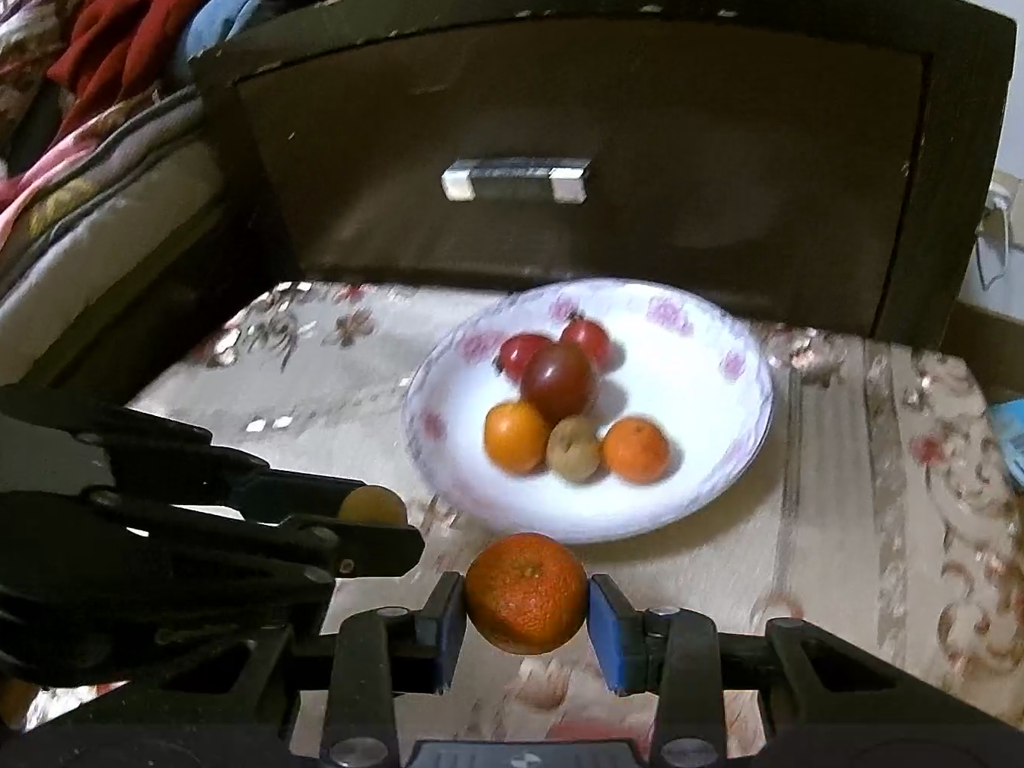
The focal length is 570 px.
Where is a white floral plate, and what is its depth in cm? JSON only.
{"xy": [693, 369], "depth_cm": 29.7}
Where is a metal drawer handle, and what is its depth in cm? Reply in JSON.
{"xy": [524, 179], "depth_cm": 30.1}
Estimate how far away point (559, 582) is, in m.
0.133
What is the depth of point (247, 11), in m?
0.325
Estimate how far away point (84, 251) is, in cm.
30.3
